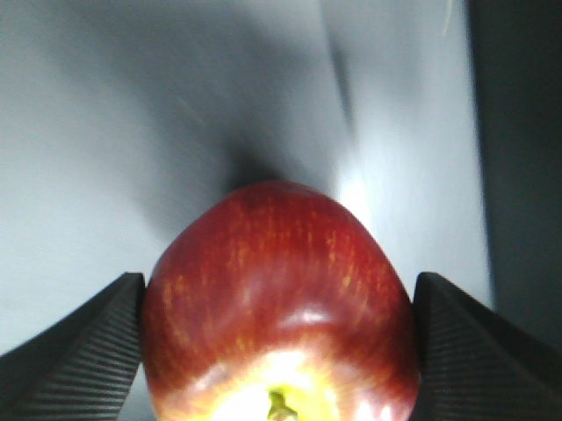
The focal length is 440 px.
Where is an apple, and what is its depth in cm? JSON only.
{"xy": [277, 317], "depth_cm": 9.9}
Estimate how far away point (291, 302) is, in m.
0.100
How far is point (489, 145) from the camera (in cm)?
16.9
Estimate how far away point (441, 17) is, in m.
0.153
